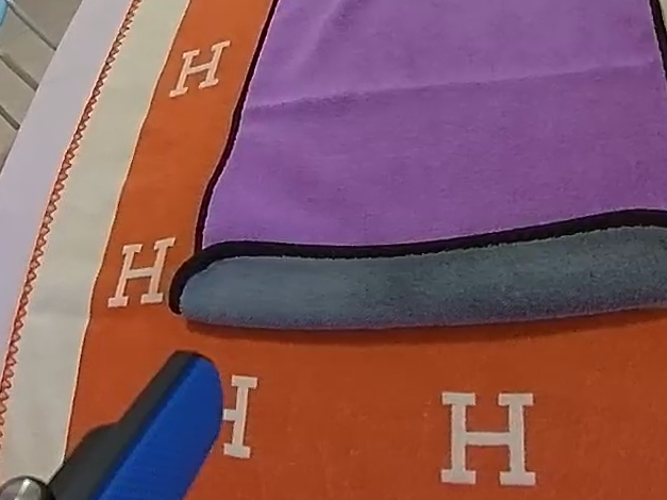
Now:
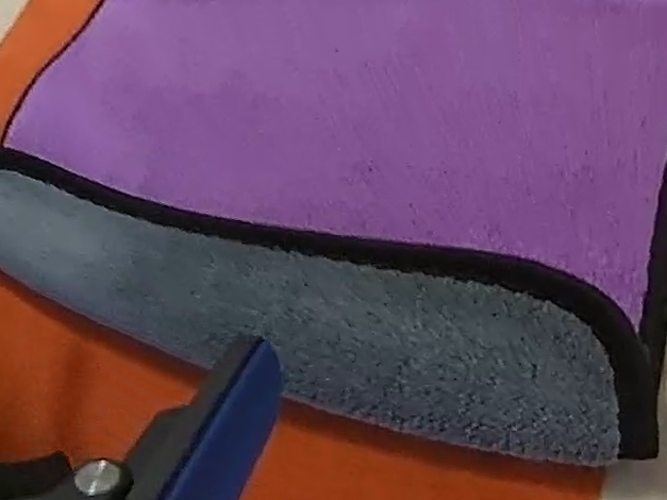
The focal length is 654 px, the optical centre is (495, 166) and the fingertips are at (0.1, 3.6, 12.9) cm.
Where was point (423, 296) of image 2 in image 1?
[587, 243]
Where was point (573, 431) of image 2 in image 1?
out of view
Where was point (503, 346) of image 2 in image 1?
[637, 253]
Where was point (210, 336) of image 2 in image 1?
[474, 302]
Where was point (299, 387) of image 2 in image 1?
[540, 309]
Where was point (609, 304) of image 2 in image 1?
out of view
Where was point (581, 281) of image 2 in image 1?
[663, 211]
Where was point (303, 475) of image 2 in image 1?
[550, 359]
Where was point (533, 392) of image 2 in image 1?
[660, 269]
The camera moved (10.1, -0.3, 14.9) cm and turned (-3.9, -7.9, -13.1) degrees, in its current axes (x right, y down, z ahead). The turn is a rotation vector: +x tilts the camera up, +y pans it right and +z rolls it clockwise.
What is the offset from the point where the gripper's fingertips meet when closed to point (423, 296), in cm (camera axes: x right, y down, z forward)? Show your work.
Match in image 1: (587, 243)
Lens distortion: small
Without the rotation = (587, 243) rotated by (3.9, 7.9, 13.1) degrees = (664, 230)
Shift in x = 664 - 423 = 241 px
Pixels from centre = 664 - 495 = 169 px
Depth = (focal length * move right - pixels from centre * move ahead) / shift = (654 * 10.1 - 169 * 14.9) / 241 = (6605.4 - 2518.1) / 241 = 4087.3 / 241 = 17.0 cm
Right of the camera = (x - centre x) * depth / focal length = (423 - 495) * 17.0 / 654 = -1.9 cm
Down from the camera = (y - centre y) * depth / focal length = (296 - 166) * 17.0 / 654 = 3.4 cm
Offset = (right, down, depth) - fingertips = (-1.9, 3.4, 17.0) - (0.1, 3.6, 12.9) = (-2.0, -0.2, 4.1) cm
Would the fingertips close on that exact spot? no
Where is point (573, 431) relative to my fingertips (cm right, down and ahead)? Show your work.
Match in image 1: out of view, so can't triangulate
Depth by eye: about 14.0 cm
Right of the camera: about 1.8 cm
Down from the camera: about 6.0 cm
Offset = (right, down, depth) - fingertips = (1.8, 6.0, 14.0) - (0.1, 3.6, 12.9) = (1.7, 2.4, 1.1) cm
Would the fingertips close on that exact spot? no
